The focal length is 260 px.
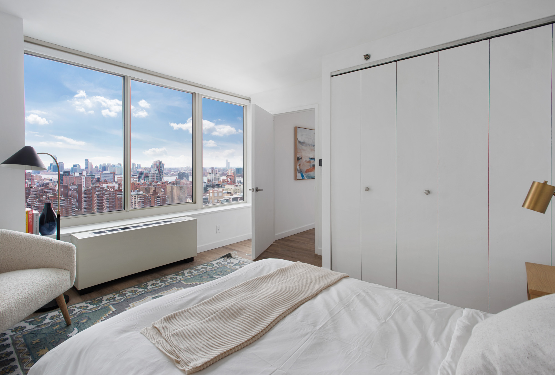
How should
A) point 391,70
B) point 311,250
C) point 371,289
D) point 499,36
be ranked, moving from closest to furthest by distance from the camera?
point 371,289 → point 499,36 → point 391,70 → point 311,250

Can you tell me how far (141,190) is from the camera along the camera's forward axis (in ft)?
11.3

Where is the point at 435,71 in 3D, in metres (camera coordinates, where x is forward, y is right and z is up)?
(2.28, 1.37, 1.00)

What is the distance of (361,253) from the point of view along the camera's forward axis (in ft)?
8.93

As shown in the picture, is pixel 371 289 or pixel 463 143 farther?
pixel 463 143

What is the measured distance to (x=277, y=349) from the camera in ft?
3.11

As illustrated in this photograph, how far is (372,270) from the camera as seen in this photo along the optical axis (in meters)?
2.64

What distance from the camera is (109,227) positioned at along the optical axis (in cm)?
284

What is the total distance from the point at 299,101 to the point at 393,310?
3.30 metres

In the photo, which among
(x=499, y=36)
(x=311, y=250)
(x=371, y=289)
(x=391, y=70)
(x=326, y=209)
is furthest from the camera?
(x=311, y=250)

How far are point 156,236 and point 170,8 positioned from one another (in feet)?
7.38

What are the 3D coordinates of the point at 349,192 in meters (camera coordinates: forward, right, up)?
(2.79, 0.77, -0.05)

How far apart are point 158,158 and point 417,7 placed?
329 centimetres

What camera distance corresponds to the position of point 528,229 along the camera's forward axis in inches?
76.0

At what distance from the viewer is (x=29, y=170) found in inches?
92.5

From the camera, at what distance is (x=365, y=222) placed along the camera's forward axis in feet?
8.81

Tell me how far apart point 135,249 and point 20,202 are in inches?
40.9

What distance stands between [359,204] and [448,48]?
1.56 m

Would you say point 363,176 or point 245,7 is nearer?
point 245,7

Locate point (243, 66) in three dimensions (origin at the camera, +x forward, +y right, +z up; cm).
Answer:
(331, -43, 152)

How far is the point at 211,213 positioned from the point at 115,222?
48.8 inches

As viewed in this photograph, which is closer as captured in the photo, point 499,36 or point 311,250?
point 499,36

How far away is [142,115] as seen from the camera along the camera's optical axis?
343cm
